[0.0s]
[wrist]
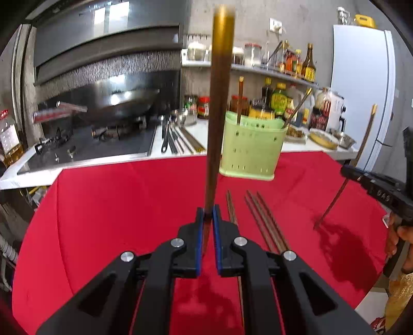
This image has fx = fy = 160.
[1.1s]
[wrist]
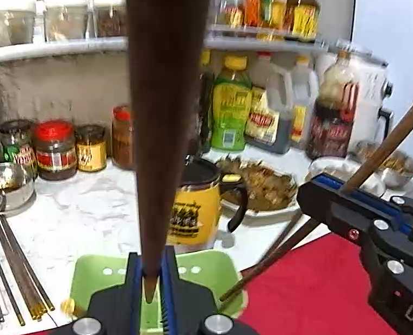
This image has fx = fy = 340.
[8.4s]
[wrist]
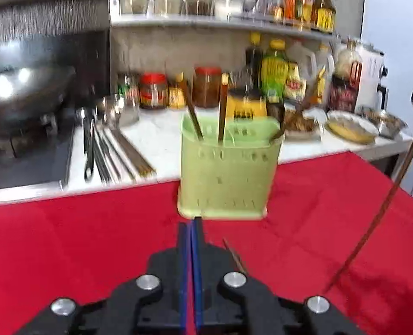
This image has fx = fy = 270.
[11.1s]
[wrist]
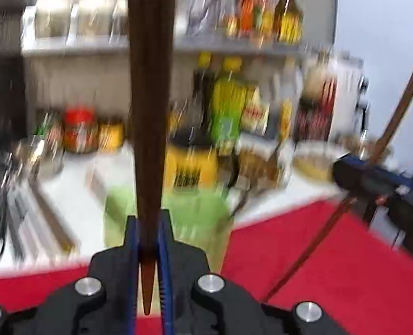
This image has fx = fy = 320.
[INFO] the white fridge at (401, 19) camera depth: 83.6 cm
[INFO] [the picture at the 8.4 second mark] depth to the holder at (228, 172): 36.2 cm
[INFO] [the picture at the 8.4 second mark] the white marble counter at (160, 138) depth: 63.1 cm
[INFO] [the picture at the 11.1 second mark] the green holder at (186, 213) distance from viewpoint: 39.7 cm
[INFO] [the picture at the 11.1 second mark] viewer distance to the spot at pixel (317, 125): 88.3 cm
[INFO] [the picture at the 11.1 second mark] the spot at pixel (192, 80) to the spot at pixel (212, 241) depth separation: 54.0 cm
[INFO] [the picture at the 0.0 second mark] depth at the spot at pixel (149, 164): 39.6 cm
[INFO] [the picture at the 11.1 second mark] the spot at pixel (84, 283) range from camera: 7.6 cm
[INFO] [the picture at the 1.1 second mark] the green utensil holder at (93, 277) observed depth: 27.4 cm
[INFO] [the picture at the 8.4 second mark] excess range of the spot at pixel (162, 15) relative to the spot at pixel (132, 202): 18.0 cm
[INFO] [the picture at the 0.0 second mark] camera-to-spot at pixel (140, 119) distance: 56.9 cm
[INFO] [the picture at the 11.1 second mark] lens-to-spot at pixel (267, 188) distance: 69.4 cm
